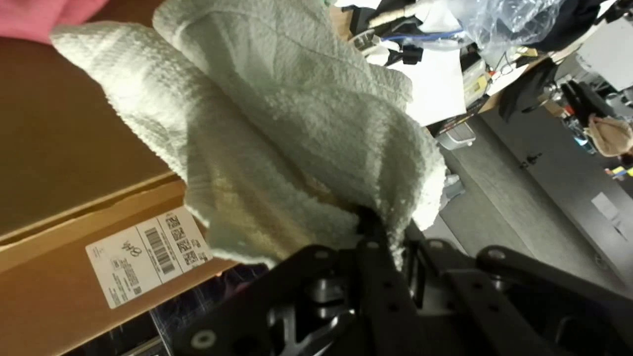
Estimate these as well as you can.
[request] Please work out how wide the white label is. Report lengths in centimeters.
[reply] I'd say 9.9 cm.
